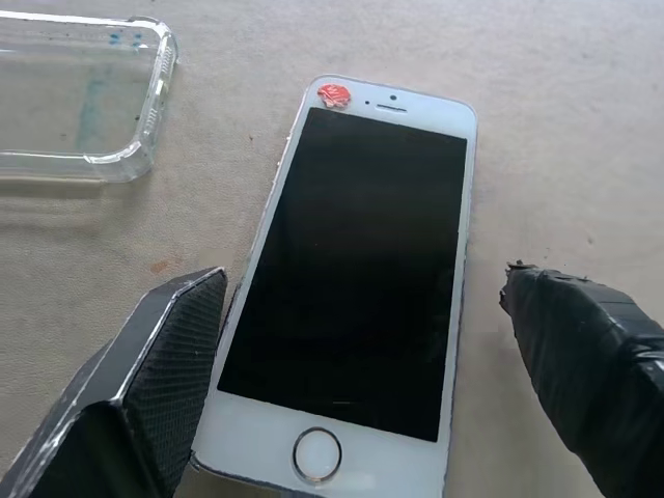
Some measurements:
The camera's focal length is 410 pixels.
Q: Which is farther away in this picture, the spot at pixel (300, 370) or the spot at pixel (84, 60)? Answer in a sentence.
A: The spot at pixel (84, 60), it's more distant.
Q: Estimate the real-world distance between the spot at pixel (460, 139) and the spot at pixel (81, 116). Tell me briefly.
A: Just about 123 mm.
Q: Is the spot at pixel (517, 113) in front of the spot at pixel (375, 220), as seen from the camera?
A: Nope.
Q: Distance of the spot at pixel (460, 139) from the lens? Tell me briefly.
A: 134 mm from the camera.
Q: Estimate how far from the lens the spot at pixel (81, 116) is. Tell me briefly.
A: About 129 mm from the camera.
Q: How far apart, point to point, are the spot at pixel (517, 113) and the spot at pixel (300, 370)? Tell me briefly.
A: About 120 mm, straight-line.
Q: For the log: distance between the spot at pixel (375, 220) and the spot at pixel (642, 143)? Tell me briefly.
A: Just about 108 mm.
